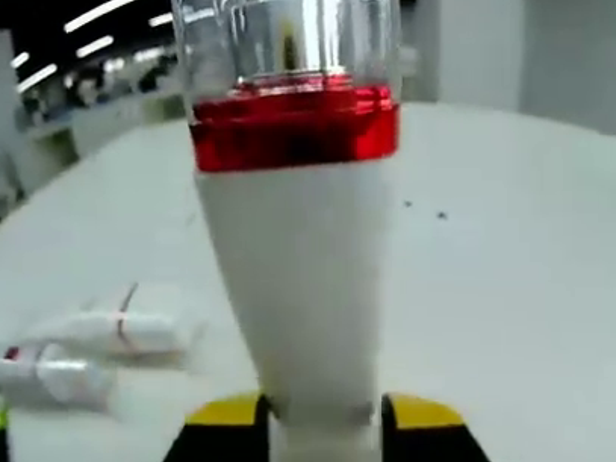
Q: If I'm looking through this camera, how far away is the spot at pixel (504,78)? No need to be exact.
A: 1.9 meters or so.
Q: Which is at less depth: the spot at pixel (580,106) or the white table at pixel (575,332)?
A: Closer: the white table at pixel (575,332)
Q: From this vantage point, how far off is the spot at pixel (88,84)? No need to be exact.
A: It's 3.4 meters away.
Q: Could you figure out which of the bottle at pixel (291,182) and the spot at pixel (409,150) is farther away?
A: The spot at pixel (409,150) is the more distant one.
